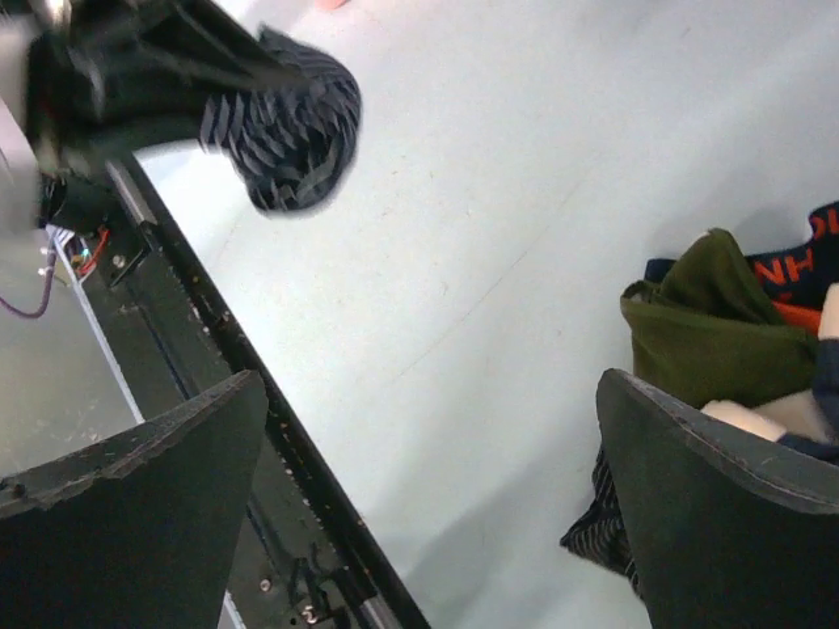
What forward distance along the tool axis separates the fingertips from the striped cloth at 281,130?
Answer:
145 mm.
Find the left/right offset of the striped cloth at 281,130 relative to the tips of the gripper.
Answer:
Left by 69 mm.
